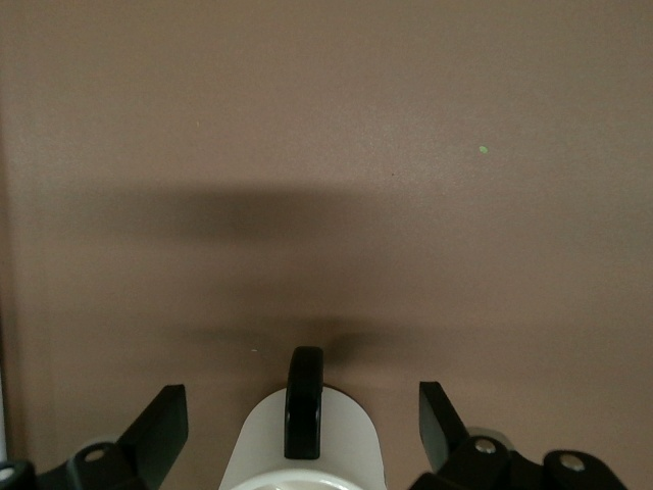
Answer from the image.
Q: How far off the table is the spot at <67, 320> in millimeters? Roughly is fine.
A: Its height is 0 mm.
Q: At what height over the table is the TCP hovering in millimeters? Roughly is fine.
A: I'd estimate 74 mm.
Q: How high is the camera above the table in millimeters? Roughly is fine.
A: It's 226 mm up.
